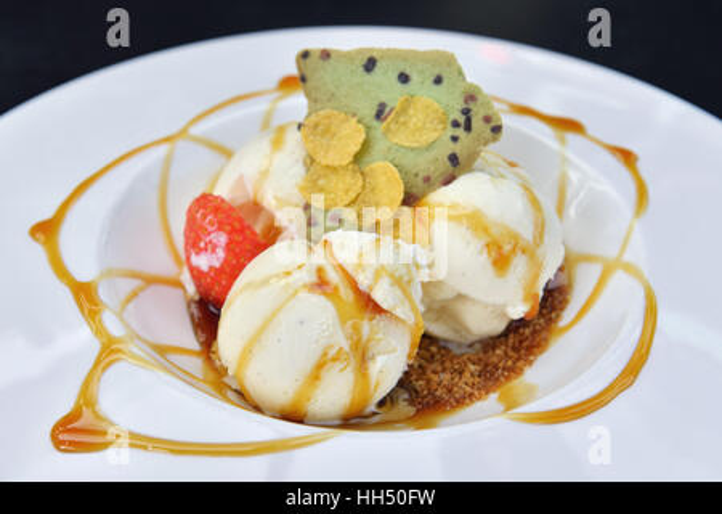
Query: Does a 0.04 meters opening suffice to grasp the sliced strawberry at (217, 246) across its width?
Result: yes
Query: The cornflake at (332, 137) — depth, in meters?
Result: 0.323 meters
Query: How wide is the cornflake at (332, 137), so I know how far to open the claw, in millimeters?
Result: 17 millimeters
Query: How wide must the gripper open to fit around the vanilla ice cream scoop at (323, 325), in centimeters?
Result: 4.8 centimeters
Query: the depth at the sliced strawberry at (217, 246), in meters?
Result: 0.316 meters
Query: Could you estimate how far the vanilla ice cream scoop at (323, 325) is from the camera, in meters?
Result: 0.287 meters
